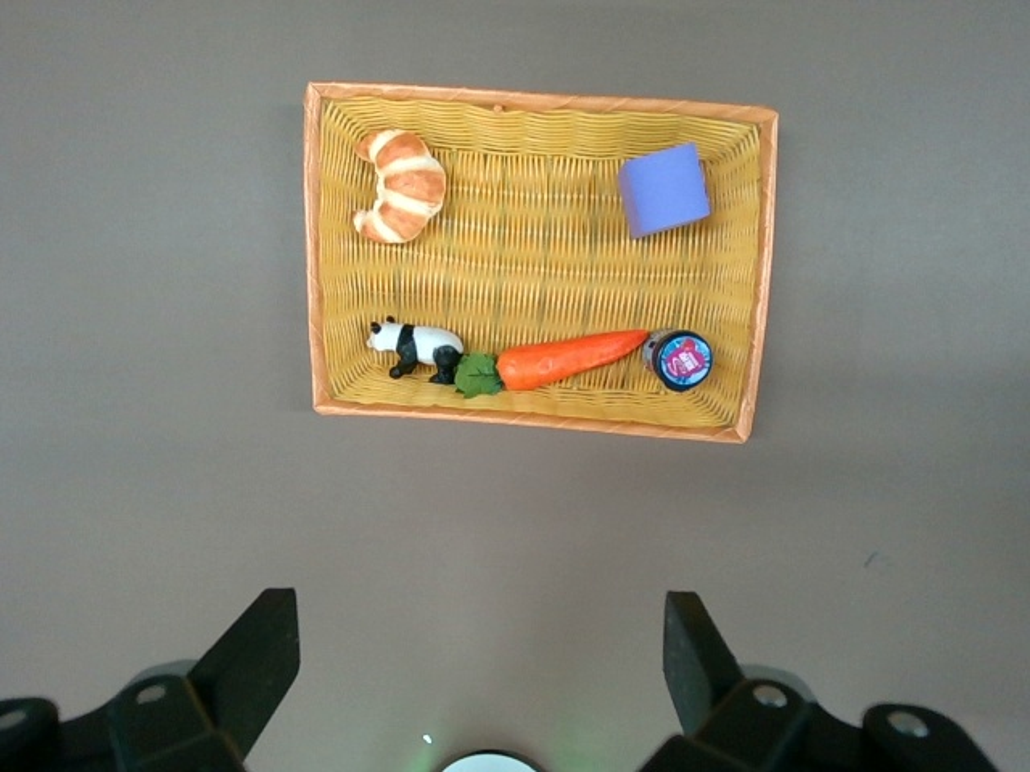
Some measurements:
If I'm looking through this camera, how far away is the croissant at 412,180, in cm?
54.1 cm
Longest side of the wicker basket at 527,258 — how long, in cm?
39.7 cm
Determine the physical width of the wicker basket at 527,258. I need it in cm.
27.9 cm
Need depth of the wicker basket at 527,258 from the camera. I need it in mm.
596 mm
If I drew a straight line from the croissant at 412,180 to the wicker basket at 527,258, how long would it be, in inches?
5.0 in
